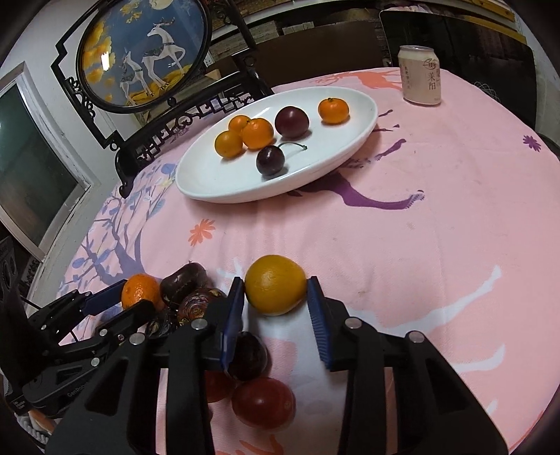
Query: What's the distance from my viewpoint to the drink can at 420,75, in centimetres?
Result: 18.9 centimetres.
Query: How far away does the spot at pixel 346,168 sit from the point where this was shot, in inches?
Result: 7.4 inches.
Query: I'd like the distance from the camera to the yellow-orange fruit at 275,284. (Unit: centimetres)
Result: 11.4 centimetres.
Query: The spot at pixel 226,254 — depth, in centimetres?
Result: 17.6 centimetres.
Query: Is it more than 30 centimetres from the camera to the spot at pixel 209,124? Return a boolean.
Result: True
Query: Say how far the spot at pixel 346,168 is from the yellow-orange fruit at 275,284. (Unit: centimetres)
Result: 13.2 centimetres.
